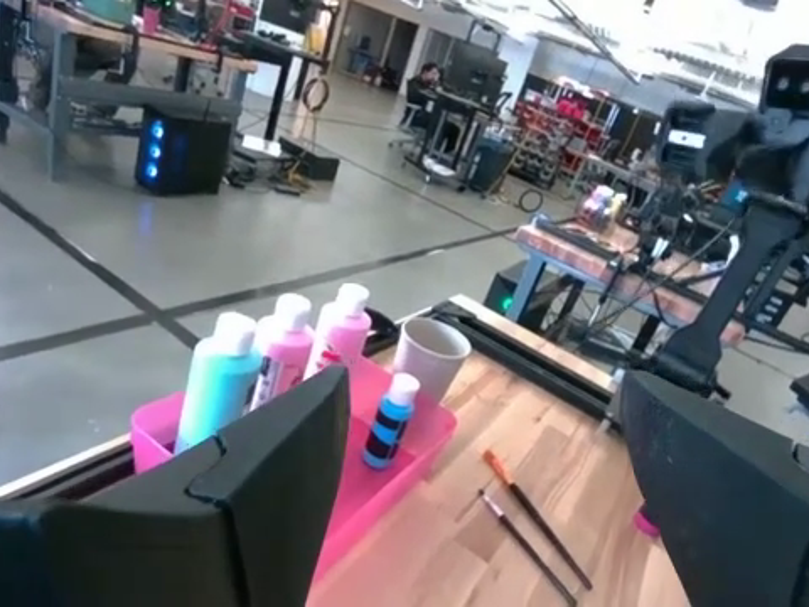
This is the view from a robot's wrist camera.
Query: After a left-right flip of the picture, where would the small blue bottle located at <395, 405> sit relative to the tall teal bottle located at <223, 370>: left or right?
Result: left
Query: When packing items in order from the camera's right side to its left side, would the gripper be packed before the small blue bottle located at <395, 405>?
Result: yes
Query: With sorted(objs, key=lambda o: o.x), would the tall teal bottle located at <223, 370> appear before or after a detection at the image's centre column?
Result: before
